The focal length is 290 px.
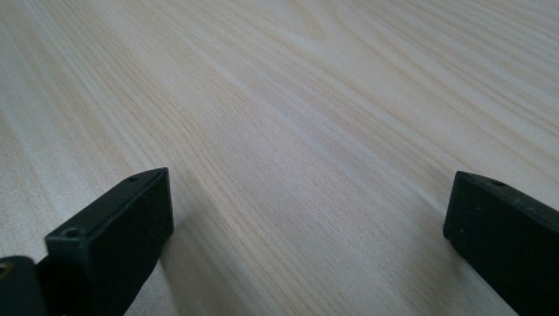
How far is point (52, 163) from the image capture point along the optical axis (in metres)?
0.11

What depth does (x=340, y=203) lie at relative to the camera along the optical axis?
0.10m

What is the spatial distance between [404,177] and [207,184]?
0.07 m

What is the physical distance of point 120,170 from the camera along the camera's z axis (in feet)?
0.36

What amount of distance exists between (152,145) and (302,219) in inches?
2.58

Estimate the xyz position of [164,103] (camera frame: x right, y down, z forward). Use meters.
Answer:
(-0.049, -0.023, 0.123)

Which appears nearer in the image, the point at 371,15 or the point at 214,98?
the point at 214,98

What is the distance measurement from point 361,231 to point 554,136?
9.0 centimetres

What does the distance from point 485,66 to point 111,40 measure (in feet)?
0.59

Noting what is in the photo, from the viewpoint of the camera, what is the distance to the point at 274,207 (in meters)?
0.10

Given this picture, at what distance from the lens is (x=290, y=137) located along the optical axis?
0.11 meters

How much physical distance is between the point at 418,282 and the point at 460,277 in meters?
0.01

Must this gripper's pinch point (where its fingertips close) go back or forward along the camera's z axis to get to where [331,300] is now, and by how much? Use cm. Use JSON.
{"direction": "back", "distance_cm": 2.5}

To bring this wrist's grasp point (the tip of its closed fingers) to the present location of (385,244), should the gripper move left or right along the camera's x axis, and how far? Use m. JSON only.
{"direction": "right", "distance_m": 0.027}

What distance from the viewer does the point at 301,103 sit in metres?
0.12

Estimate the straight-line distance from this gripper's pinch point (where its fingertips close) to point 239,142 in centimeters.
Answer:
2.8

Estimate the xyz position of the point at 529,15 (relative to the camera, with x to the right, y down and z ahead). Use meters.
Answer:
(0.130, -0.074, 0.148)

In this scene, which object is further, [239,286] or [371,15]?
[371,15]

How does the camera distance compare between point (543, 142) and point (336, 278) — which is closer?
point (336, 278)

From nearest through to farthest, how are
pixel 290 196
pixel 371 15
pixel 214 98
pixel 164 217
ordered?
1. pixel 164 217
2. pixel 290 196
3. pixel 214 98
4. pixel 371 15

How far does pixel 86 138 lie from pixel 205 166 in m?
0.05

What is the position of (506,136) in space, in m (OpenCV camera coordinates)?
(0.091, -0.009, 0.114)

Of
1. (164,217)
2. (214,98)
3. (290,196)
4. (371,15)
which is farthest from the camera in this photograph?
(371,15)

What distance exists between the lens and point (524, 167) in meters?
0.11

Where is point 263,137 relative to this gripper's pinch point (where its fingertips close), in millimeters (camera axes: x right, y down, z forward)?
(-15, -15, 2)

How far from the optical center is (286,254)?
0.307 feet

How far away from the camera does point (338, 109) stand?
120 mm
